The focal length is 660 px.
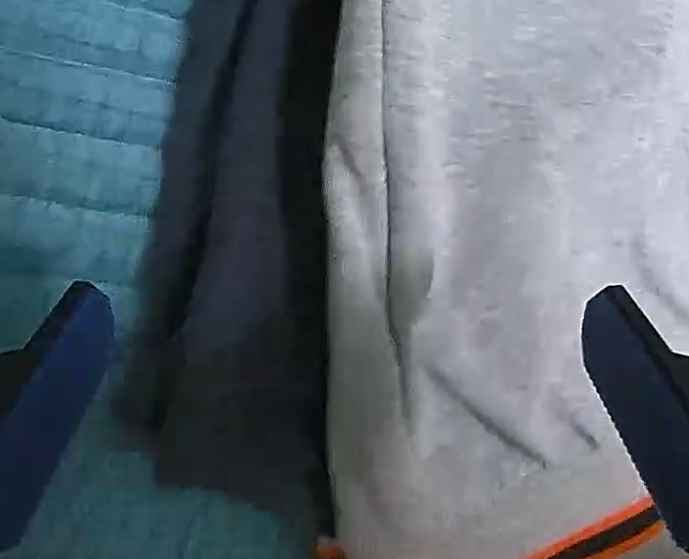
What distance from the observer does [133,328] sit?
0.162 metres

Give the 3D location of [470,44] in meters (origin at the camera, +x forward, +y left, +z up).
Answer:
(0.149, -0.031, 0.056)

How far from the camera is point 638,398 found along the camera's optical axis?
0.094 metres

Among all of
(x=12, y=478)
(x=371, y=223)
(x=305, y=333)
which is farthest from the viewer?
(x=305, y=333)

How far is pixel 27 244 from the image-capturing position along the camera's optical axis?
0.485 feet

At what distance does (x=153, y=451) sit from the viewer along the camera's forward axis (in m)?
0.166

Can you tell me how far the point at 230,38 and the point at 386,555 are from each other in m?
0.142

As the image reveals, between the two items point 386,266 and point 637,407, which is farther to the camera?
point 386,266

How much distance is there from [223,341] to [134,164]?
1.97 inches

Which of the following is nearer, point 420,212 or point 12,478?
point 12,478

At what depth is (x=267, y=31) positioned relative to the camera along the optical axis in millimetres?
155

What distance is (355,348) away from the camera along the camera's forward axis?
0.146 metres

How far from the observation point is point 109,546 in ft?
0.532

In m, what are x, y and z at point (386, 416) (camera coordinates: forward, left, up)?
(0.148, -0.009, -0.032)

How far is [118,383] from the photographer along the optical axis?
161 mm

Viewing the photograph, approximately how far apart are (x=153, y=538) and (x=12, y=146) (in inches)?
4.34

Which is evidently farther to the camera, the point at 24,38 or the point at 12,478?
the point at 24,38

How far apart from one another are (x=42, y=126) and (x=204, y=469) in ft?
0.320

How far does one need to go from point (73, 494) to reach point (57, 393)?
85 millimetres

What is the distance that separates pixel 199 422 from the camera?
160 mm

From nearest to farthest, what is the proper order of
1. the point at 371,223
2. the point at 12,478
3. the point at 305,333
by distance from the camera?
1. the point at 12,478
2. the point at 371,223
3. the point at 305,333

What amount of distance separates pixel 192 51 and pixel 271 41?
0.024 metres

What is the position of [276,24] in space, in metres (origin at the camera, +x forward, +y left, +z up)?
(0.155, 0.017, 0.064)
